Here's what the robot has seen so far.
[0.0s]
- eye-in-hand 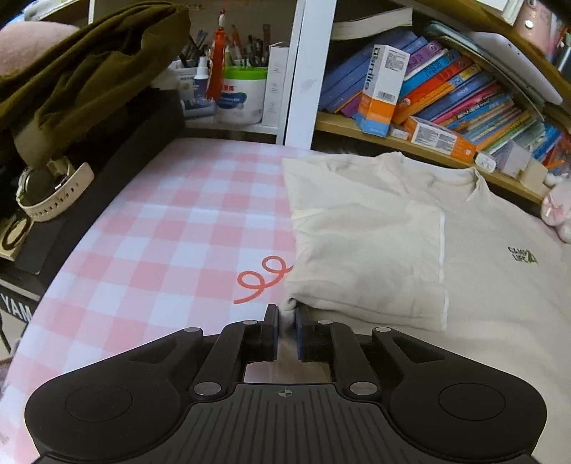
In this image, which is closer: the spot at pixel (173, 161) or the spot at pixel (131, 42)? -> It's the spot at pixel (131, 42).
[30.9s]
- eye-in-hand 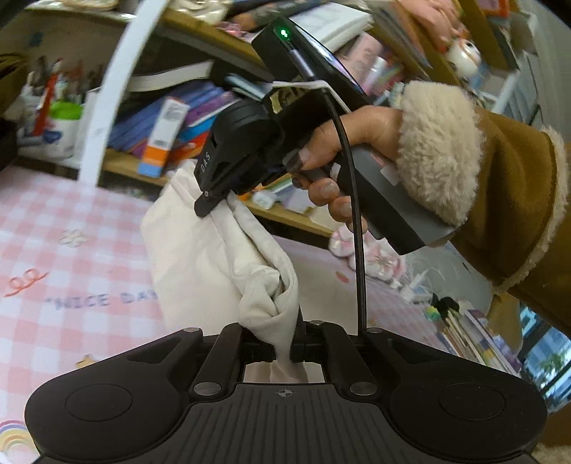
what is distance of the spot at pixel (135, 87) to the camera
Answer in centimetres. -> 34.3 centimeters or so.
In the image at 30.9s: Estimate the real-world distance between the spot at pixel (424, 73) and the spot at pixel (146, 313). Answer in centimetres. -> It's about 76.4 centimeters.
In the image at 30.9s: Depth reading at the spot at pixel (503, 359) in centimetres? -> Close to 46.3 centimeters.
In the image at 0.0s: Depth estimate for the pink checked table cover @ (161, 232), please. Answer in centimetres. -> Somewhere near 20.9 centimeters.
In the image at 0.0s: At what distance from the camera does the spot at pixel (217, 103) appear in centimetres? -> The depth is 39.0 centimeters.
